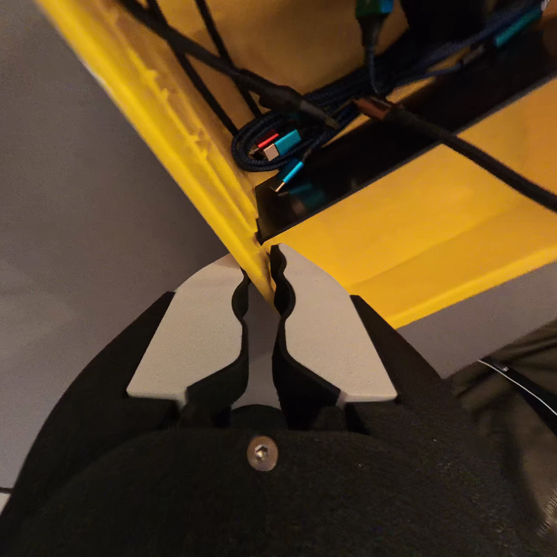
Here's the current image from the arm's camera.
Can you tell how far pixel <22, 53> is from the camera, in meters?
0.129 meters
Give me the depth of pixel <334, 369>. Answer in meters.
0.071 meters
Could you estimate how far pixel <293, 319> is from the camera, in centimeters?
8.5 centimeters
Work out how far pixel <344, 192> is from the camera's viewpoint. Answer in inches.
5.0 inches
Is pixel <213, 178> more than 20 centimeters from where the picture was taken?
no
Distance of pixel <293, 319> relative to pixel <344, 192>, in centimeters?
7.5 centimeters
